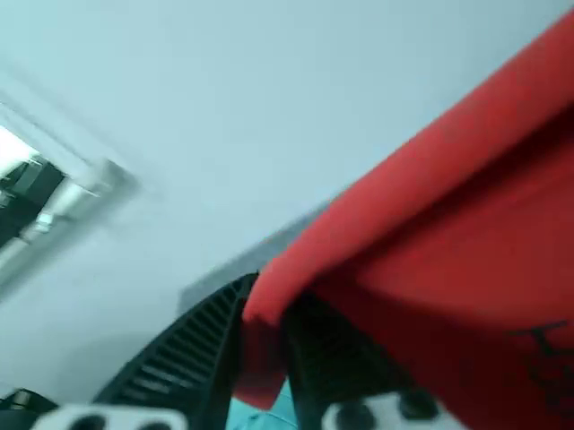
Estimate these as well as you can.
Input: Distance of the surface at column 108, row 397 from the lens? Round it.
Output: Depth: 8 cm.
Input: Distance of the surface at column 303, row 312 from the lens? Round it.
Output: Depth: 12 cm.
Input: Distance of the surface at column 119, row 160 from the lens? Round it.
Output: Depth: 57 cm.
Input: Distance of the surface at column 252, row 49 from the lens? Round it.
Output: Depth: 48 cm.
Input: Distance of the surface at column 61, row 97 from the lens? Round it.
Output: Depth: 50 cm.
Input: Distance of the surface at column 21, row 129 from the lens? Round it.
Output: Depth: 51 cm.
